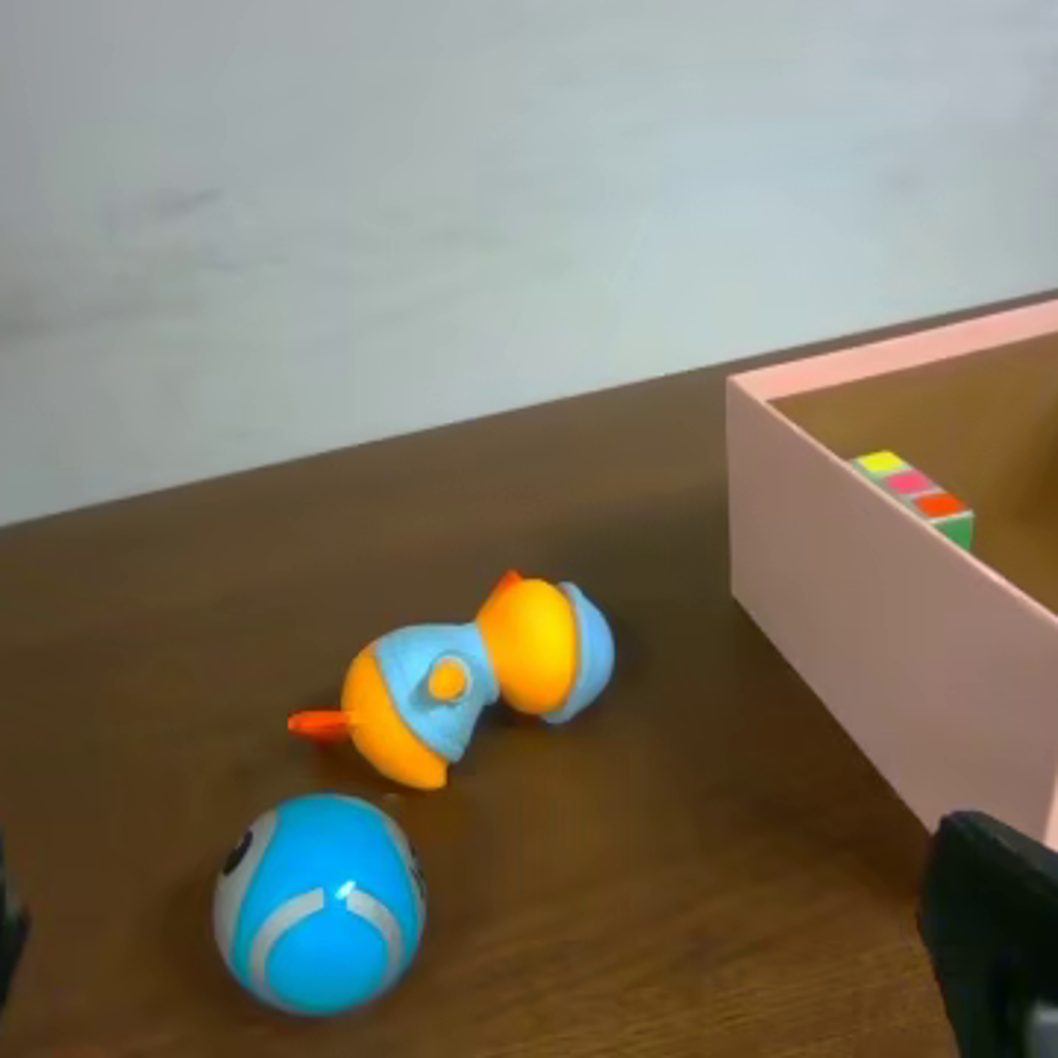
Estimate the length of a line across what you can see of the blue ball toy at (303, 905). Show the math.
True size ≈ 5.6 cm
Edge pixels: (216, 905), (421, 905)
Size in pixels = 421 − 216 = 205 px
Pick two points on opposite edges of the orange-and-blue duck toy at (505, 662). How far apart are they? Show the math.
True size ≈ 10.0 cm
Edge pixels: (353, 742), (598, 614)
Size in pixels = √((598 − 353)² + (742 − 614)²) = 276 px
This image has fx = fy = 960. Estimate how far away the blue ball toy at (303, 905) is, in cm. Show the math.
Distance from the camera = focal length × true size / size in pixels = 960 × 5.6 / 205 = 26.2 cm
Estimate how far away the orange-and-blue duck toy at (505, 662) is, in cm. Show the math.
Distance from the camera = focal length × true size / size in pixels = 960 × 10.0 / 276 = 34.8 cm
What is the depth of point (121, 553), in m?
0.55
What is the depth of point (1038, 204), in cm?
64.4
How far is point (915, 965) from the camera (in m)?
0.26
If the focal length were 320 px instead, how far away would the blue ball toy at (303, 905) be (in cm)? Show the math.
Distance from the camera = focal length × true size / size in pixels = 320 × 5.6 / 205 = 8.7 cm
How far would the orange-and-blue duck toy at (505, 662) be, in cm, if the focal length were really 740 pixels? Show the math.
Distance from the camera = focal length × true size / size in pixels = 740 × 10.0 / 276 = 26.8 cm
